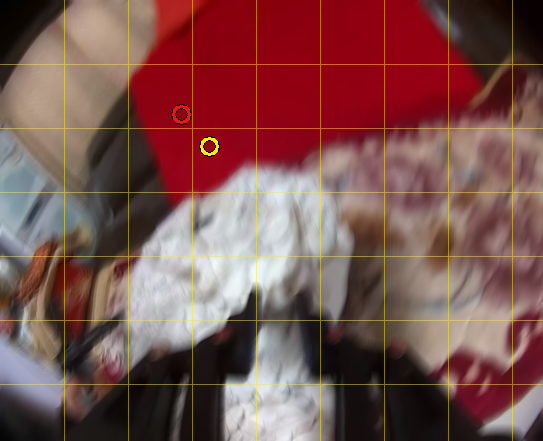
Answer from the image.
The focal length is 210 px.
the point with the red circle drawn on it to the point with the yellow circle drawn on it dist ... 0.102 m
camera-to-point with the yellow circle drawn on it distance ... 0.375 m
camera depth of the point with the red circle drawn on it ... 0.348 m
